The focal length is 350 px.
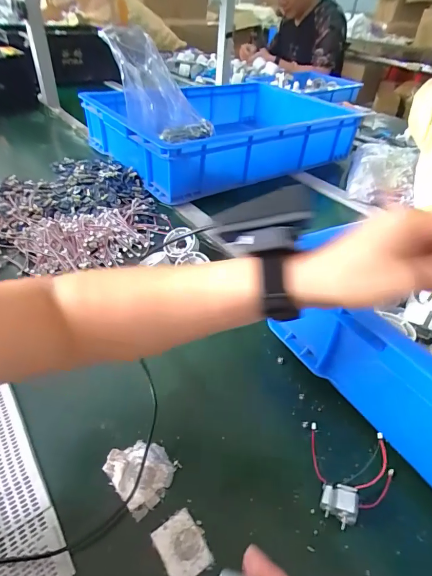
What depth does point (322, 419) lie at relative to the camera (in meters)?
0.38

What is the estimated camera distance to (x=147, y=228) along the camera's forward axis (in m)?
0.64

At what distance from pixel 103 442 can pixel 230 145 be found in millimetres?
567

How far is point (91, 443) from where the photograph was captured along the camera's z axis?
409 mm

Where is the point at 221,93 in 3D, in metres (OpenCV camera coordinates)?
(0.016, -0.596, 1.065)

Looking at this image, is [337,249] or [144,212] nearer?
[337,249]

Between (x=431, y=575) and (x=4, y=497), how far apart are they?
0.37 metres

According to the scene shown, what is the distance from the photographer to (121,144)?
0.78m

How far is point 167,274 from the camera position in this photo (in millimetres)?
271

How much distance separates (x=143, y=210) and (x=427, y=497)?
58.5 cm

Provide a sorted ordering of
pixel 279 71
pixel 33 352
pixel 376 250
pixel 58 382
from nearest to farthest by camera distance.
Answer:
pixel 376 250
pixel 33 352
pixel 58 382
pixel 279 71

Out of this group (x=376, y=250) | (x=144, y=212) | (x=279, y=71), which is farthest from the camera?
(x=279, y=71)

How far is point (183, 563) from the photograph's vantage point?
28.7 centimetres

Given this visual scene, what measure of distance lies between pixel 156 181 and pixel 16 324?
1.699 feet

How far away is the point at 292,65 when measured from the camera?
1.61 meters

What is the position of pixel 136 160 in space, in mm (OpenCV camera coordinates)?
(-183, -291, 797)

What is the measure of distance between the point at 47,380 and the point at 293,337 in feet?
0.97

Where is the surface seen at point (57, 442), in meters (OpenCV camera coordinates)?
(-0.185, 0.180, 0.405)

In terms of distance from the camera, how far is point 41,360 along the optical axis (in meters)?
0.25

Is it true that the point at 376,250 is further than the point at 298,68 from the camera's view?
No

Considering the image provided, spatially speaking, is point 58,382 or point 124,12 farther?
point 124,12

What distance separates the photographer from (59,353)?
25.6 centimetres

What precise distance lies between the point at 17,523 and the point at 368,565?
0.30 m
